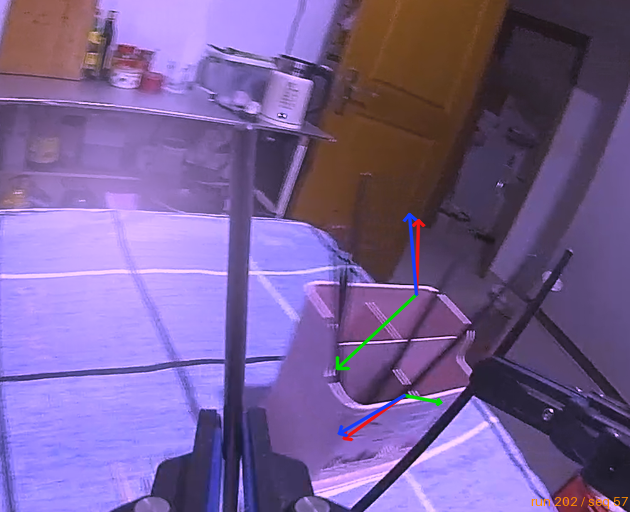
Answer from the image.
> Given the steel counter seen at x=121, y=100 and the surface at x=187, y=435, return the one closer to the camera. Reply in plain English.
Of the steel counter seen at x=121, y=100 and the surface at x=187, y=435, nearest the camera position is the surface at x=187, y=435.
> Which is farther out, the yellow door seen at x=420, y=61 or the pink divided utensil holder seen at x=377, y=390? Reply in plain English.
Out of the yellow door seen at x=420, y=61 and the pink divided utensil holder seen at x=377, y=390, the one further from the camera is the yellow door.
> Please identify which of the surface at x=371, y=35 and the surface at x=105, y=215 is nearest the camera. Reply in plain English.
From the camera's viewpoint, the closer of the surface at x=371, y=35 and the surface at x=105, y=215 is the surface at x=105, y=215.
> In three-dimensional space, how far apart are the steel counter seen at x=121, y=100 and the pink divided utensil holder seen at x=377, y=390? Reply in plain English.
Between the steel counter seen at x=121, y=100 and the pink divided utensil holder seen at x=377, y=390, the distance is 116.7 centimeters.
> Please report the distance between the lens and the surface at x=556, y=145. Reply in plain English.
The distance from the camera to the surface at x=556, y=145 is 265.0 centimeters.
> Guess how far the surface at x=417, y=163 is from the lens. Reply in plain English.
Measured from the camera, the surface at x=417, y=163 is 198.9 centimeters away.
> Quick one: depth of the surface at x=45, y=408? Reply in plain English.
In this image, the depth of the surface at x=45, y=408 is roughly 27.5 centimeters.
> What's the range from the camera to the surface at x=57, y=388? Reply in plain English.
Looking through the camera, the surface at x=57, y=388 is about 29.6 centimeters away.
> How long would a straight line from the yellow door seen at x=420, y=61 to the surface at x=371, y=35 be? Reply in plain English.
The distance of the yellow door seen at x=420, y=61 from the surface at x=371, y=35 is about 29.3 centimeters.
